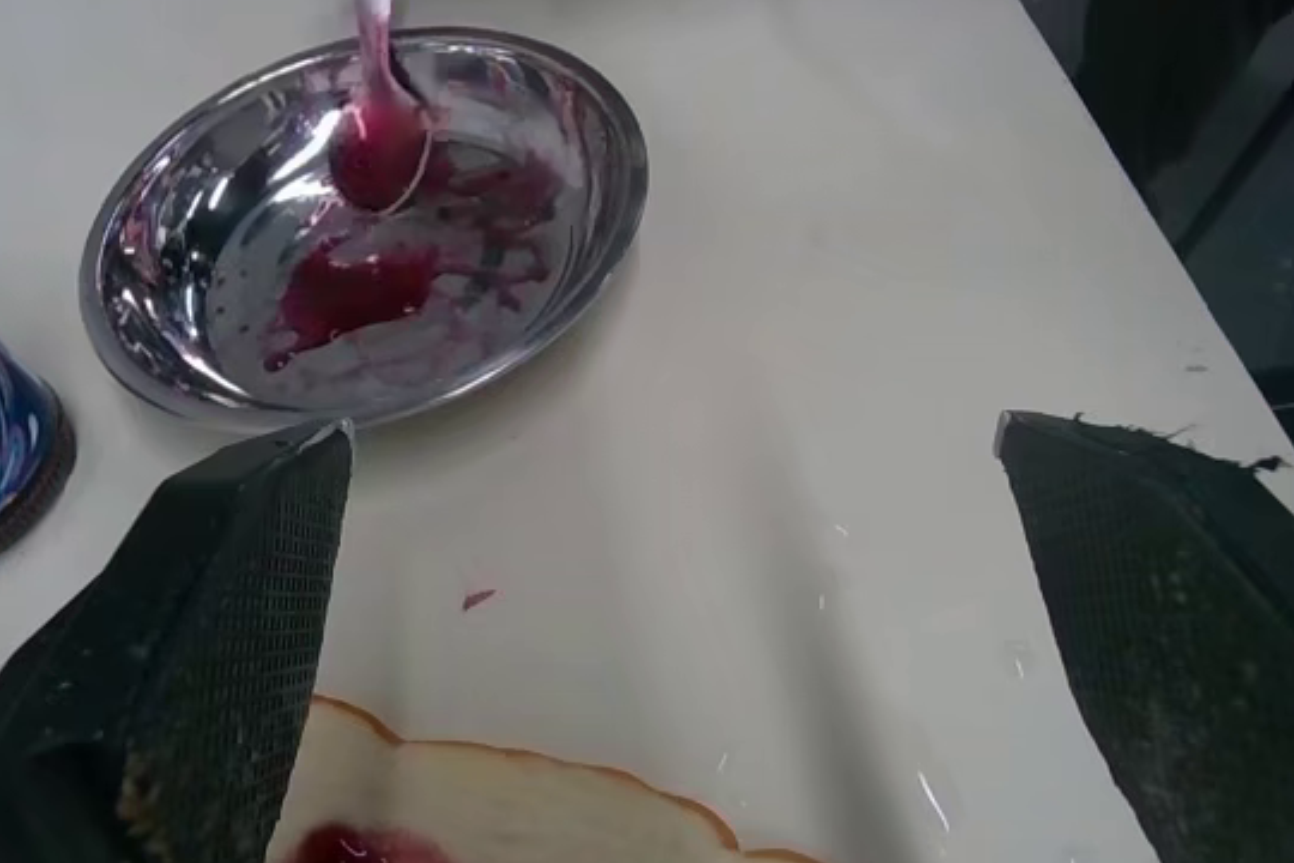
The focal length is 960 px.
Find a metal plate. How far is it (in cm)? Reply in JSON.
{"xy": [204, 228], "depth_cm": 25.1}
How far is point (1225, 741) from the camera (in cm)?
6.8
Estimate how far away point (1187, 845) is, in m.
0.072
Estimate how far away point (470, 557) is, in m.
0.193
